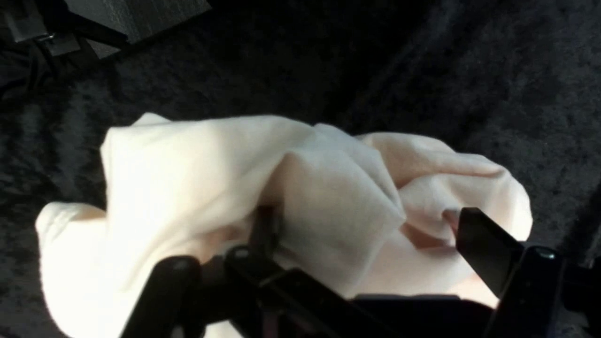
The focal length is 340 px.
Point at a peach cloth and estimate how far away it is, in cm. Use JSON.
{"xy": [333, 202], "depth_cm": 14.1}
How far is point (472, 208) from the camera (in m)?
0.153
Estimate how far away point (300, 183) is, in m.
0.140
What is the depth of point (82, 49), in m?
0.273
